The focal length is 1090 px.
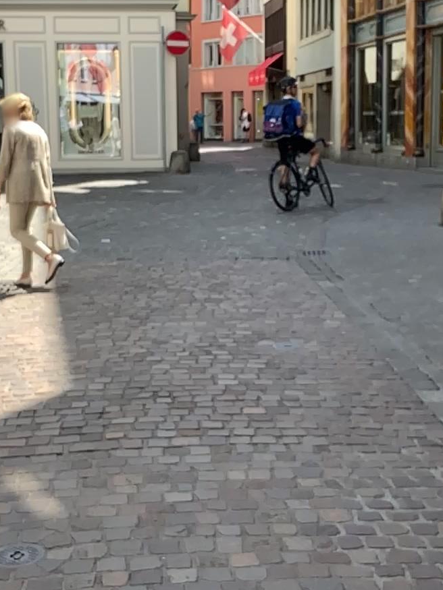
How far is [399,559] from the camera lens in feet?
11.8

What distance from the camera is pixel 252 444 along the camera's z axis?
475 cm

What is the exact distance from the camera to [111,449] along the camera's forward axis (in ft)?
15.5

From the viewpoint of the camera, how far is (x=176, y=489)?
4216 millimetres

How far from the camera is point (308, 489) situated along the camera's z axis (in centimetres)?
421

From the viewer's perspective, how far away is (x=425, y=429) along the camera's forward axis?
4974mm
